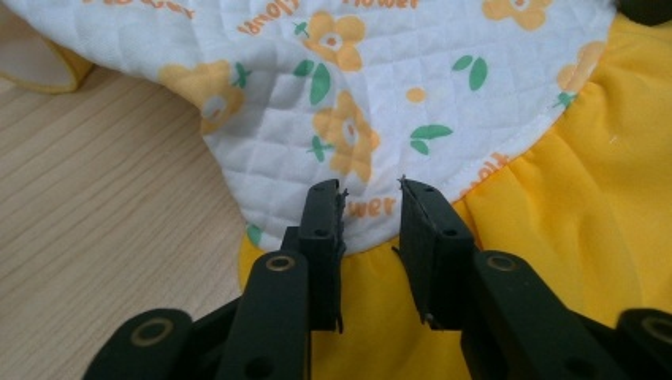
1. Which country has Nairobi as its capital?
Kenya
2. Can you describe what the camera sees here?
A black two-fingered gripper is positioned over a piece of fabric, possibly a small garment, lying on a light wood-look surface. The fabric has a white quilted part printed with flowers, leaves and lettering, joined to a plain yellow gathered part.
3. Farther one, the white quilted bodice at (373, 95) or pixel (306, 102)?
the white quilted bodice at (373, 95)
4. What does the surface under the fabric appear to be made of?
Wood or a wood-look laminate
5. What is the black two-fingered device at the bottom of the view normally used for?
It is used to grasp and hold objects.
